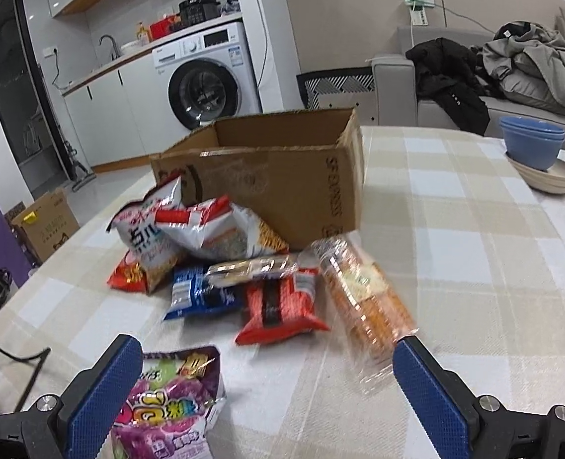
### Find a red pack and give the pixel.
(278, 307)

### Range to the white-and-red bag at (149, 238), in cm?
Approx. 24.3 centimetres.

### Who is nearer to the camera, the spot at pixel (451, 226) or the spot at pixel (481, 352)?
The spot at pixel (481, 352).

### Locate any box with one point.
(283, 178)

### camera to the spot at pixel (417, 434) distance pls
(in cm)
Approx. 13.2 centimetres.

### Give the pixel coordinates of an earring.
I can't tell, because I don't see any earring.

